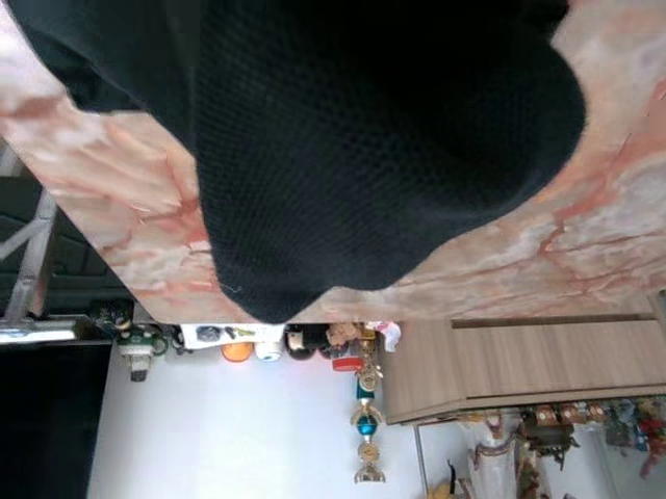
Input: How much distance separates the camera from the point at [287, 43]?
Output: 6.2 cm
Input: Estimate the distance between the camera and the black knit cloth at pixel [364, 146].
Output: 6.9 cm
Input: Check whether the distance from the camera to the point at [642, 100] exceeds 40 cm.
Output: no
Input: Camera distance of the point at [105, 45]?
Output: 15.8 cm
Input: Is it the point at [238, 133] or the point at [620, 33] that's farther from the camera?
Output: the point at [620, 33]
